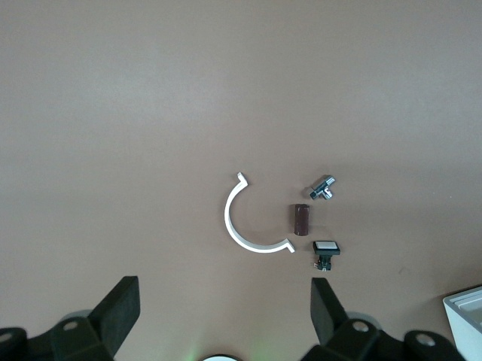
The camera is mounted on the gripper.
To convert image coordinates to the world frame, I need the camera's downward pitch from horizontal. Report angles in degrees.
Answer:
79
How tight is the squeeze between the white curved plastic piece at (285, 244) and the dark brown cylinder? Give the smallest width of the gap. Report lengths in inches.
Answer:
0.9
